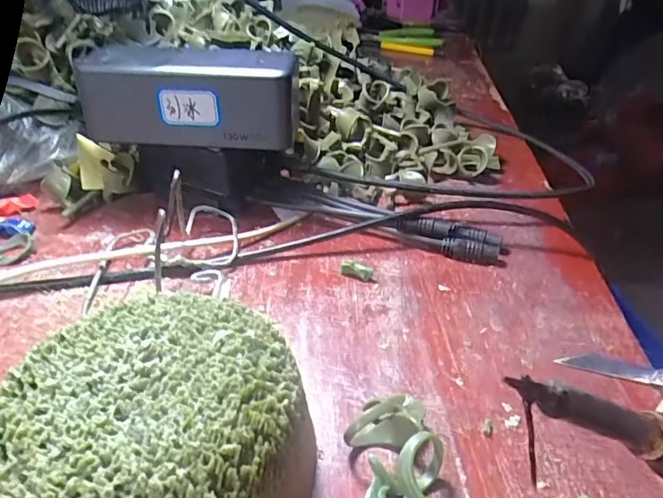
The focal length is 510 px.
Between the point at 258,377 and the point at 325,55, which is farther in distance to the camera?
the point at 325,55

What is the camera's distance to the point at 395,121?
43.9 cm

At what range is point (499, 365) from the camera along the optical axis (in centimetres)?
24.2

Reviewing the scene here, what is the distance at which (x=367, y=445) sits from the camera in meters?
0.20

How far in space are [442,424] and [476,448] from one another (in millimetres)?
16

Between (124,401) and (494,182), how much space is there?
32.8 cm

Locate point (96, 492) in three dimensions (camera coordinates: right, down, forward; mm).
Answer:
(-65, 67, 139)

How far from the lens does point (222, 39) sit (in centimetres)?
40.7

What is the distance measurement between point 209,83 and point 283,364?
0.609 ft

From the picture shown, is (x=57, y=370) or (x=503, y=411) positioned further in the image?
(x=503, y=411)

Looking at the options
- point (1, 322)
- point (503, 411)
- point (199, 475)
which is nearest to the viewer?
point (199, 475)

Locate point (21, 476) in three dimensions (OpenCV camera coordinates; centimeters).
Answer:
(-8.9, 6.5, 14.6)

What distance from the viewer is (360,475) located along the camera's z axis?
7.59 inches

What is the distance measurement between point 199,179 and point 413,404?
0.21 metres

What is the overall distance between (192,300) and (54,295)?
0.12 meters

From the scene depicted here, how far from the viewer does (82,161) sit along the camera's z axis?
1.168ft

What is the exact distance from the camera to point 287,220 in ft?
1.14

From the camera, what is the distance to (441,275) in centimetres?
30.0

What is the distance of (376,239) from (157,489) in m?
0.22

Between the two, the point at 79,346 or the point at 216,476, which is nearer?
the point at 216,476

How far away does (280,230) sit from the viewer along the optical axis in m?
0.33

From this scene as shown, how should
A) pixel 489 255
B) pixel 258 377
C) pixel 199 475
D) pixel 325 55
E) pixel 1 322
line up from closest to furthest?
1. pixel 199 475
2. pixel 258 377
3. pixel 1 322
4. pixel 489 255
5. pixel 325 55

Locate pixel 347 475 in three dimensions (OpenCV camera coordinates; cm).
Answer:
(0.6, 8.6, 19.2)
